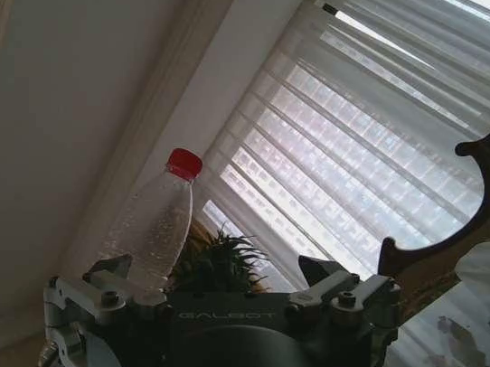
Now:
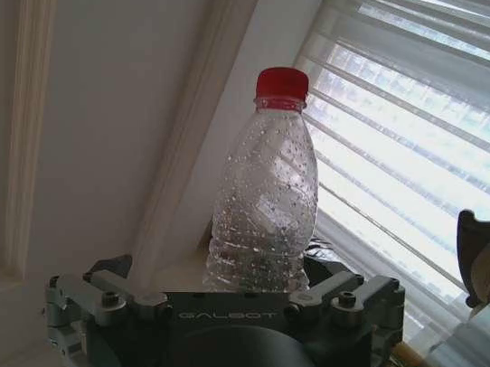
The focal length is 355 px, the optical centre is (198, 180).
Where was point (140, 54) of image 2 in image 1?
[103, 44]
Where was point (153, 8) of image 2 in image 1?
[122, 0]
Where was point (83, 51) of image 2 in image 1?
[42, 32]
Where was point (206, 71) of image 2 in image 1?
[169, 72]
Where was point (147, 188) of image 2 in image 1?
[95, 180]
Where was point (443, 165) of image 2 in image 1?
[376, 193]
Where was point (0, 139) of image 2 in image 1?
out of view
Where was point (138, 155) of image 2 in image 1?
[89, 146]
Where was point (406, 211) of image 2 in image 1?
[339, 231]
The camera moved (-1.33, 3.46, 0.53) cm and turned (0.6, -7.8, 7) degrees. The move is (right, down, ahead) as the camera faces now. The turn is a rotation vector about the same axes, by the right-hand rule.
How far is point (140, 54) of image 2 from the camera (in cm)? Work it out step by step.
Match in image 1: (103, 44)
Lens distortion: small
Corrected for the turn = (103, 44) rotated by (-0.6, 7.8, -7) degrees = (138, 61)
Disparity in y = 61 - 54 = 7 px, too small to triangulate
Depth by eye ≈ 183.4 cm
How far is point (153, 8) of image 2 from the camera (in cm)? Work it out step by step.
Match in image 1: (122, 0)
Lens distortion: small
Corrected for the turn = (122, 0) rotated by (-0.6, 7.8, -7) degrees = (151, 16)
Disparity in y = 16 - 8 = 8 px, too small to triangulate
Depth by eye ≈ 172.0 cm
